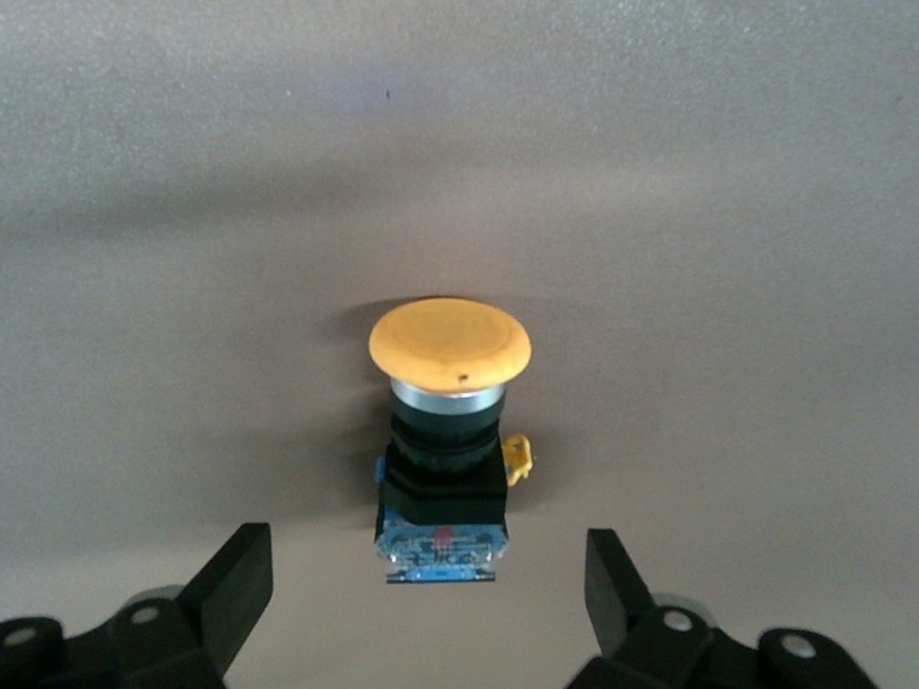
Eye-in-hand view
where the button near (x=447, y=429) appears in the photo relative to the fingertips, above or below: Above.
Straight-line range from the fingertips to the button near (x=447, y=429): 5.3 cm.
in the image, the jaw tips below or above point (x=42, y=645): Above.
